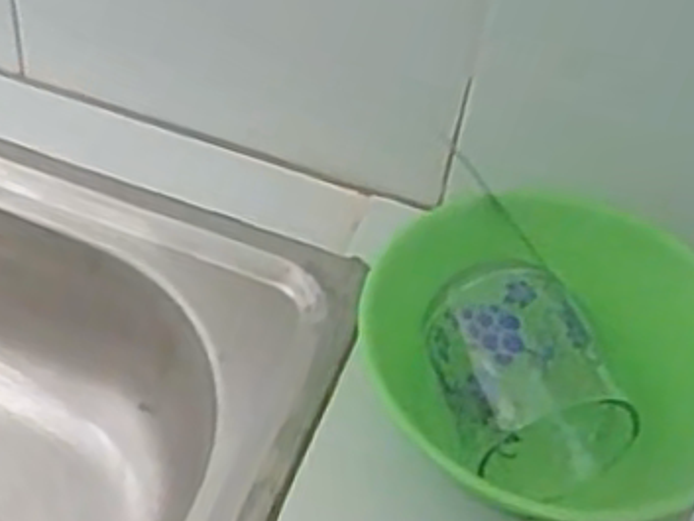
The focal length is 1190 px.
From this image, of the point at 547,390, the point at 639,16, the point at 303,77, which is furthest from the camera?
the point at 303,77

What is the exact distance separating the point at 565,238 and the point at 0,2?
1.085 feet

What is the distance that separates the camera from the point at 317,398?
0.542m

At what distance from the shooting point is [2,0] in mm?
643

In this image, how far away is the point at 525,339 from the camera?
1.628ft

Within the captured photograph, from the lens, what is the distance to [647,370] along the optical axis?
22.10 inches

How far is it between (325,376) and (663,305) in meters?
0.157

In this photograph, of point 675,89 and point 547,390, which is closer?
point 547,390

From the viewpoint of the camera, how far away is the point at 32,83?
672 mm

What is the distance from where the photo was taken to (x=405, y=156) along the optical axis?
0.636 metres

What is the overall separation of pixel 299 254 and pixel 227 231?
0.041 metres

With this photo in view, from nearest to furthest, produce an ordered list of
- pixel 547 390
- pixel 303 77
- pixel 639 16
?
pixel 547 390
pixel 639 16
pixel 303 77

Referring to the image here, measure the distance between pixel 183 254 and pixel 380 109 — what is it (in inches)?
5.09

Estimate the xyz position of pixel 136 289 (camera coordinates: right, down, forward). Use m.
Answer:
(-0.109, 0.015, 0.610)

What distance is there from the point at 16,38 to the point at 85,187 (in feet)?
0.341

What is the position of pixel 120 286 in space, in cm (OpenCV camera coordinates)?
(-11.8, 1.3, 61.3)

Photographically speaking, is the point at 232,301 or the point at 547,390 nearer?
the point at 547,390

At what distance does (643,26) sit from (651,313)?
0.134 metres

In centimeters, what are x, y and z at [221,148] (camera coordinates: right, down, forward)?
(-7.1, -6.3, 66.2)

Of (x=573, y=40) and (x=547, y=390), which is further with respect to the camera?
(x=573, y=40)

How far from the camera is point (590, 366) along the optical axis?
1.638 ft

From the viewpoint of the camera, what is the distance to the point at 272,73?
635mm

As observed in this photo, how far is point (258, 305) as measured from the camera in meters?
0.598
